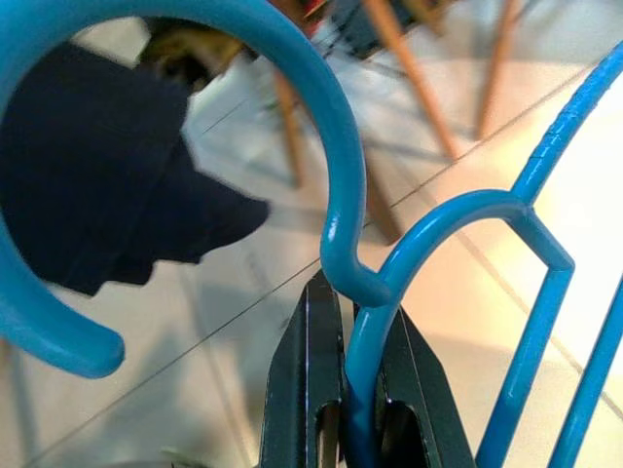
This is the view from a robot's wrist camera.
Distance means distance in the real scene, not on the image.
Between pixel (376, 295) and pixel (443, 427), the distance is 1 inch.
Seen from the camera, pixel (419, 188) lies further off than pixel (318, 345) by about 31 inches.
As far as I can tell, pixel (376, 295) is 3 inches from the camera.
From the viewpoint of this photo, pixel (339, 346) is 3 inches away.
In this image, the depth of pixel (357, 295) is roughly 3 inches.
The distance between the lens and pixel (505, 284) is 28 inches.
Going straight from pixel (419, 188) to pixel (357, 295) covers 33 inches.
